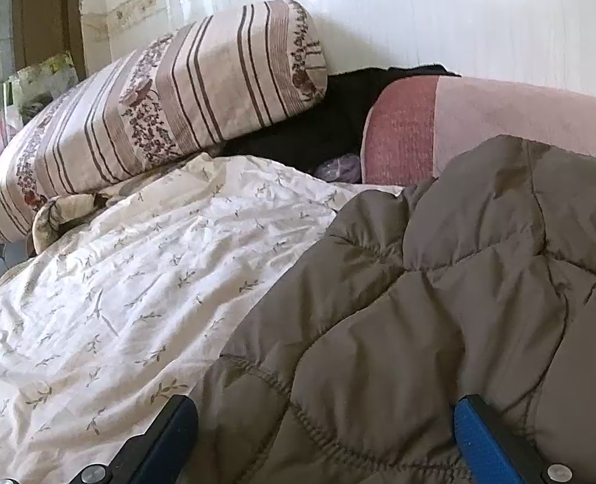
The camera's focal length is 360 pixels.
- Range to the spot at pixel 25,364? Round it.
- 24 cm
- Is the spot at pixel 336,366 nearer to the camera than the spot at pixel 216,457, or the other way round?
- the spot at pixel 216,457
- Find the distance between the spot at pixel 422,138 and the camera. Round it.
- 42 cm
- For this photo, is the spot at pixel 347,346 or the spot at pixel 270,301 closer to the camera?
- the spot at pixel 347,346
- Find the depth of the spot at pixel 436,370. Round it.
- 11 cm
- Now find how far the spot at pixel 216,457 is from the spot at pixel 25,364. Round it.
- 27 cm
